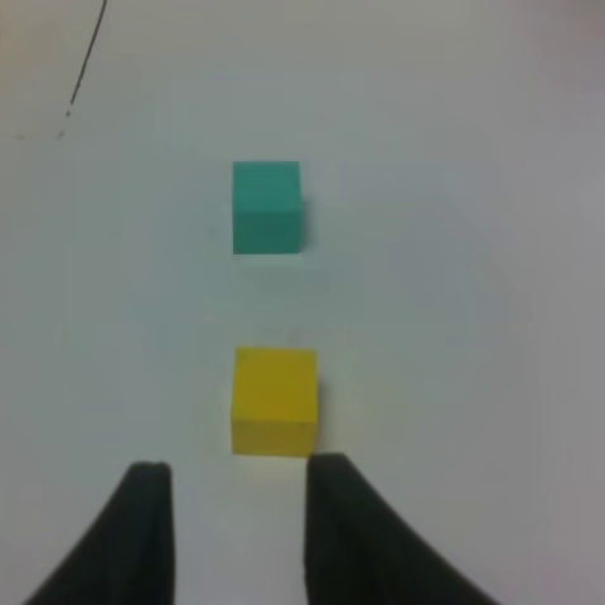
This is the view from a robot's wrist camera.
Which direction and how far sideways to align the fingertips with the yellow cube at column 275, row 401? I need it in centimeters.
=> 3.0 centimeters right
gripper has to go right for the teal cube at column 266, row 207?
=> yes
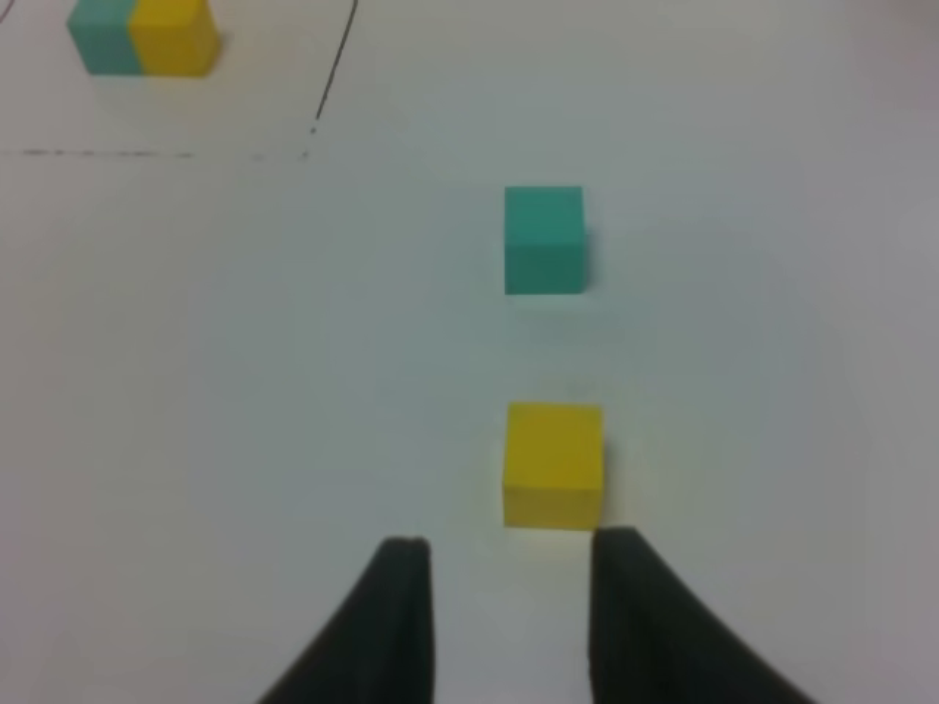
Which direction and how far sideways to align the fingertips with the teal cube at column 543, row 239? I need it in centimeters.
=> 3.2 centimeters right
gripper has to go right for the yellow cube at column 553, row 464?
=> yes
